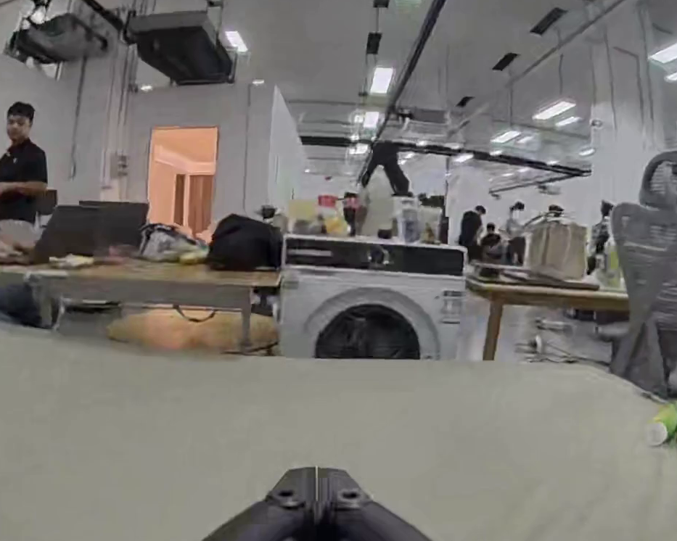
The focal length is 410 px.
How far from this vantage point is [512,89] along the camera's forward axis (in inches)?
303.67

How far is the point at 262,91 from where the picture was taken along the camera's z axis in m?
5.96

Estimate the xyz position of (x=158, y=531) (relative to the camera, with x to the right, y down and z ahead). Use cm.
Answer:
(-17.3, 25.3, 32.2)

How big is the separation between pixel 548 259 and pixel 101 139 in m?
5.97

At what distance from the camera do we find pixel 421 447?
0.55m

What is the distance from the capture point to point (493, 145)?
313.79 inches

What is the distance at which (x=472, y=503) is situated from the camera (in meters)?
0.41

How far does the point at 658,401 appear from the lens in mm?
720

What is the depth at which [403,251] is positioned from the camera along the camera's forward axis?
127.6 cm

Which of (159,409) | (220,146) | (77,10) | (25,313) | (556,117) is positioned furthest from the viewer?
(556,117)

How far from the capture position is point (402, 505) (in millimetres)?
408

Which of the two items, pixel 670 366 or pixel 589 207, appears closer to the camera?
pixel 670 366

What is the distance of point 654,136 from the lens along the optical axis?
5047 millimetres

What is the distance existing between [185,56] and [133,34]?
79.1 centimetres

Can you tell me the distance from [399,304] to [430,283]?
0.12 m

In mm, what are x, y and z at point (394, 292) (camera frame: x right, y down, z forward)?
(175, 68, 1280)

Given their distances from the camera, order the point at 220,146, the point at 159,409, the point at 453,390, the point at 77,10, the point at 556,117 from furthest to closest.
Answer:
the point at 556,117, the point at 220,146, the point at 77,10, the point at 453,390, the point at 159,409

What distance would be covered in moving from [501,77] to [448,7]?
2.24 metres

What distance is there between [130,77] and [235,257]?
239.35 inches

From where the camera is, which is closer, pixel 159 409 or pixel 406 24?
pixel 159 409

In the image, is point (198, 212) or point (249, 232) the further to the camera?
point (198, 212)

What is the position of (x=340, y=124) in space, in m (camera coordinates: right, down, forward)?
(0.064, -2.904, 7.889)

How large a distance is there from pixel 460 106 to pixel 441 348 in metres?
8.07
